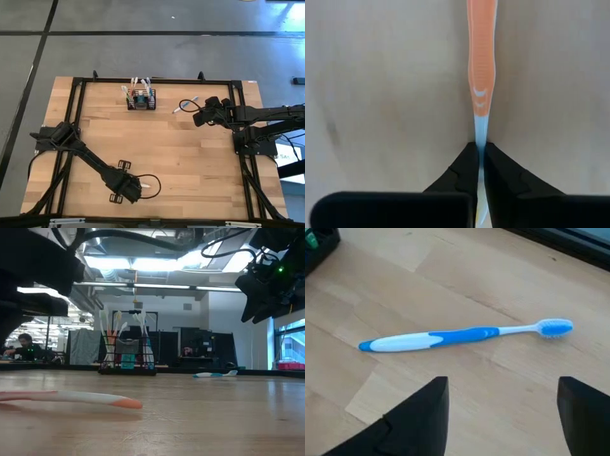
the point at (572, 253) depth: 32 cm
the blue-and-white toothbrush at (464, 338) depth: 27 cm
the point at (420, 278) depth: 31 cm
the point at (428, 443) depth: 8 cm
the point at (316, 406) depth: 25 cm
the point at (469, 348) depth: 27 cm
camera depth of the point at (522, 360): 27 cm
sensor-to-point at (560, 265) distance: 31 cm
